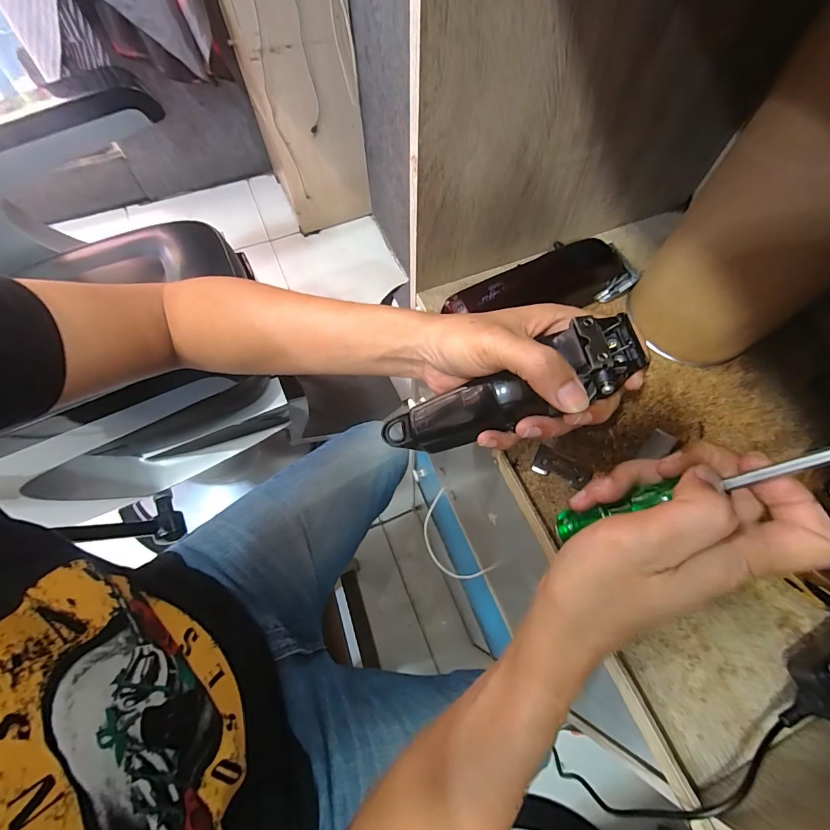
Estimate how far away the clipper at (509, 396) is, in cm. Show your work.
Opposite edges: (388, 444), (628, 315)
True size ≈ 17.9 cm
Size in the image = sqrt((628 - 388)^2 + (444 - 315)^2) = 272 px
Focal length ≈ 410 px
Depth = focal length * true size / size in the image = 410 * 17.9 / 272 = 27.0 cm
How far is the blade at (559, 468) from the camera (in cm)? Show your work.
Opposite edges: (535, 454), (588, 482)
True size ≈ 4.4 cm
Size in the image = sqrt((588 - 535)^2 + (482 - 454)^2) = 60 px
Depth = focal length * true size / size in the image = 410 * 4.4 / 60 = 30.1 cm
